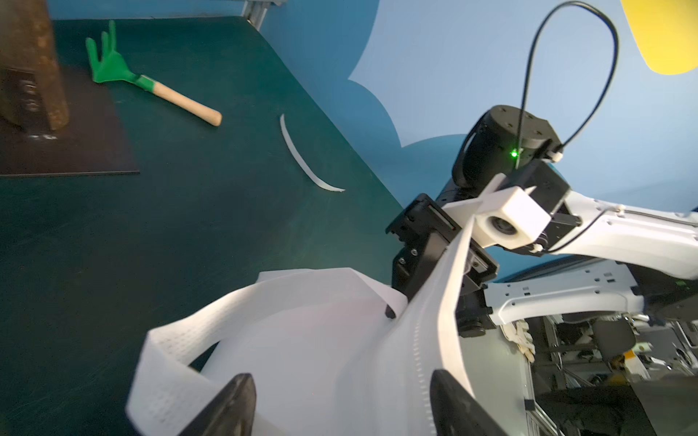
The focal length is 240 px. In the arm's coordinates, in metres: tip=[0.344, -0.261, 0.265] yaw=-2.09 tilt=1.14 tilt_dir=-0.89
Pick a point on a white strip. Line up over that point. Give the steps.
White strip: pixel (311, 174)
Where the gripper would land: (205, 386)
Gap right in the image ~ 0.102 m
Gap up in the image ~ 0.341 m
Image right, in the arm's axes = (cos(yaw), sin(yaw)) = (cos(-2.09), sin(-2.09)) = (-0.496, -0.868)
Image up, in the arm's axes = (-sin(yaw), cos(yaw)) = (0.868, -0.496)
Move = gap right * image right + gap up * image up = 0.102 * (-0.496, -0.868) + 0.341 * (0.868, -0.496) = (0.245, -0.258) m
New position = tip + move = (0.344, -0.261) + (0.245, -0.258) = (0.589, -0.519) m
Distance to move = sqrt(0.245**2 + (-0.258)**2) = 0.356 m
Lined up already (within 0.02 m)? 0.356 >= 0.02, so no
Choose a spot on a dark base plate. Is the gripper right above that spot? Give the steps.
Dark base plate: pixel (76, 152)
Where the gripper would land: (205, 386)
Gap right in the image ~ -0.184 m
Gap up in the image ~ 0.206 m
Image right, in the arm's axes = (cos(yaw), sin(yaw)) = (cos(-2.09), sin(-2.09)) = (-0.496, -0.868)
Image up, in the arm's axes = (-sin(yaw), cos(yaw)) = (0.868, -0.496)
Move = gap right * image right + gap up * image up = -0.184 * (-0.496, -0.868) + 0.206 * (0.868, -0.496) = (0.270, 0.058) m
New position = tip + move = (0.344, -0.261) + (0.270, 0.058) = (0.614, -0.203) m
Distance to move = sqrt(0.270**2 + 0.058**2) = 0.276 m
Lined up (within 0.02 m)? 0.276 >= 0.02, so no
